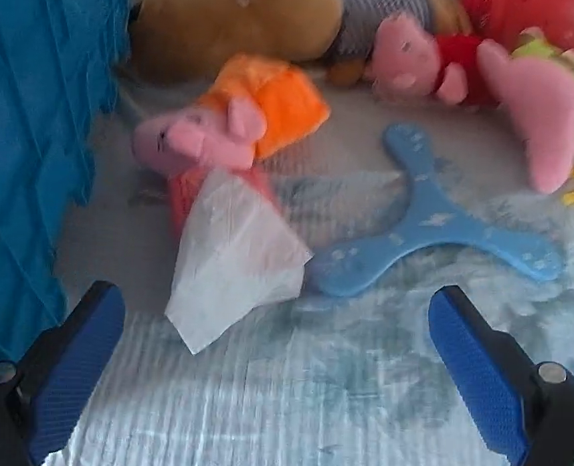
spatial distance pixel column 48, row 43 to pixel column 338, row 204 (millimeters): 294
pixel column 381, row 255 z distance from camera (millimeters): 355
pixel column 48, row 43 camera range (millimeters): 183
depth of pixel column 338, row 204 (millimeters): 400
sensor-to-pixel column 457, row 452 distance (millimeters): 251
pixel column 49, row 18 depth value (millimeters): 179
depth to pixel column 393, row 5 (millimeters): 499
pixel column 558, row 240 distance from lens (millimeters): 387
